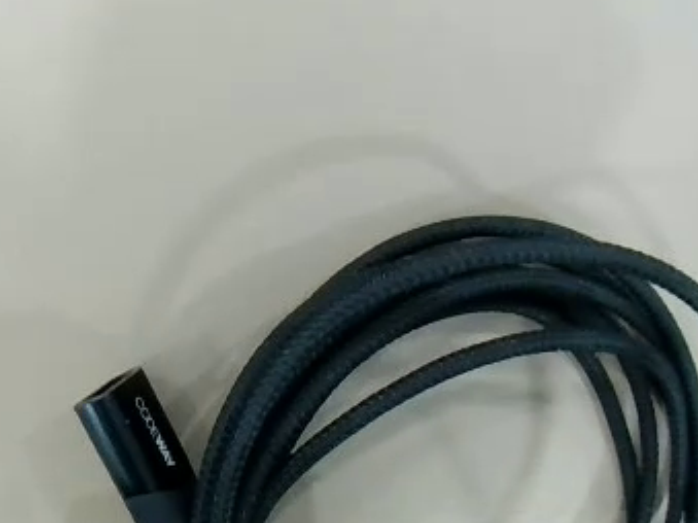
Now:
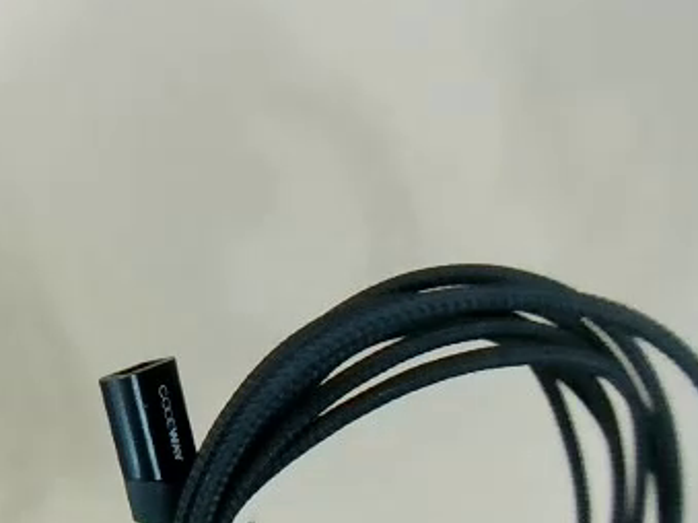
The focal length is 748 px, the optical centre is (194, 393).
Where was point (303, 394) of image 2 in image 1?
moved
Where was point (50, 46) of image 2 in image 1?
out of view
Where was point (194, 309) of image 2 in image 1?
out of view
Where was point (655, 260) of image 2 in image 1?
out of view
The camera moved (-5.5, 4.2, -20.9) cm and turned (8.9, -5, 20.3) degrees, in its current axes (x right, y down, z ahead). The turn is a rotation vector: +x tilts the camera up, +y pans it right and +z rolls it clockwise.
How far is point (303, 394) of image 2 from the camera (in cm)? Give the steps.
Same point in image 1: it moved, so can't triangulate
Estimated depth: about 14.4 cm
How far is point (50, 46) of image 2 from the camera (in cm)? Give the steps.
Same point in image 1: out of view, so can't triangulate
Estimated depth: about 34.7 cm
